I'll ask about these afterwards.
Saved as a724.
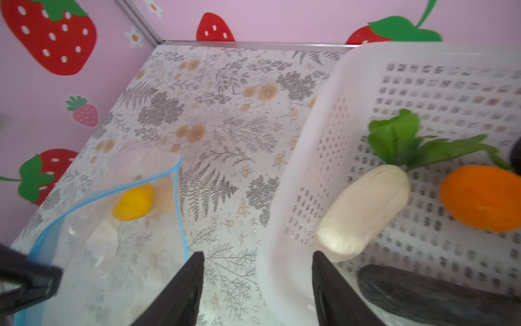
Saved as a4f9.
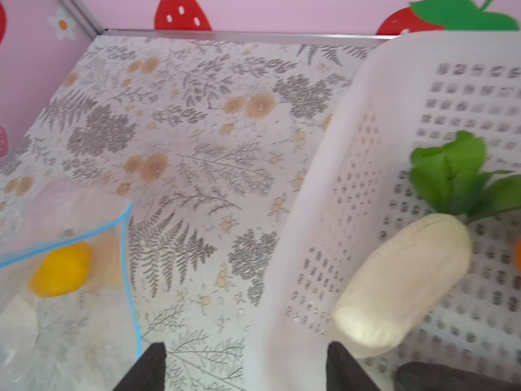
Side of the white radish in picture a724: right.
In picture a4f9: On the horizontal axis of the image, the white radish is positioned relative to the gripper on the right.
